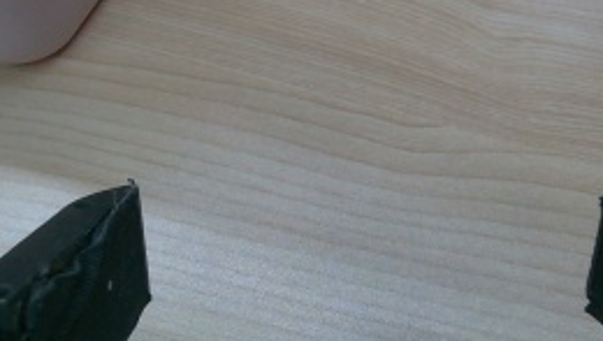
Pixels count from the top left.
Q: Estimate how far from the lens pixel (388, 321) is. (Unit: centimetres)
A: 14.4 centimetres
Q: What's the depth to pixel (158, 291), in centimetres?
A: 14.6 centimetres
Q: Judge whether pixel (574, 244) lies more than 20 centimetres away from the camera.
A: no
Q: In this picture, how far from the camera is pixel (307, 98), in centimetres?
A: 17.9 centimetres
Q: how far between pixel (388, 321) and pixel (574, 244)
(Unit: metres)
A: 0.066 metres
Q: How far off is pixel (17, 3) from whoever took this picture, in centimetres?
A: 15.9 centimetres
